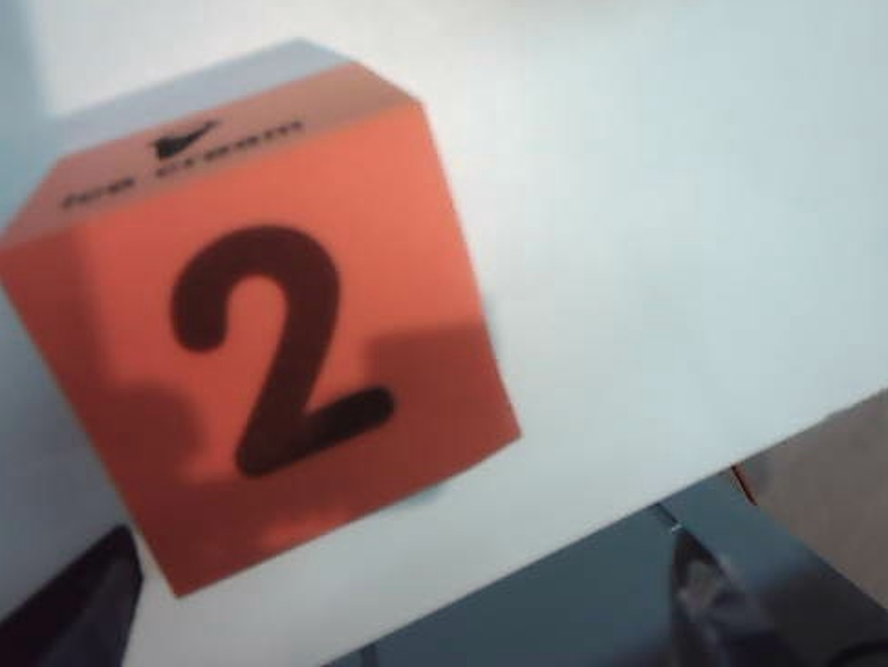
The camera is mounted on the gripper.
Prompt: Looking at the wrist feed, should the fingers be moved up or down to point at the orange cube?
Response: Up.

Prompt: Should you shift left or right to be lined up with the orange cube?
Response: Left.

